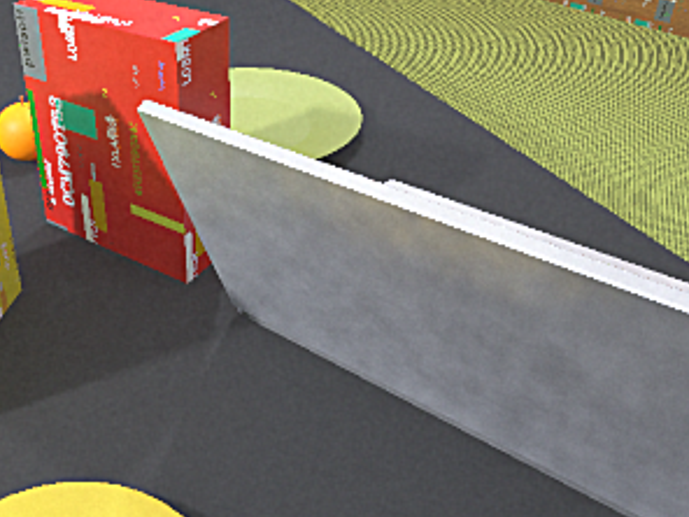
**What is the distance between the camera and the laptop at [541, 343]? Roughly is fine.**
377 mm

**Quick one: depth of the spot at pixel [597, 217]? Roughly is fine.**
730 mm

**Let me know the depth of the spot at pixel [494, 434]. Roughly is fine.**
493 mm

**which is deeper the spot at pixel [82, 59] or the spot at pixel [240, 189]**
the spot at pixel [82, 59]

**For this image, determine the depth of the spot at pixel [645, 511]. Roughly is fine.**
459 mm

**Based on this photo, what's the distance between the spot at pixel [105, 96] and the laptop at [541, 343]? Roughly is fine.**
348 mm

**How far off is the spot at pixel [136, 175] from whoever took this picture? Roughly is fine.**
574 mm

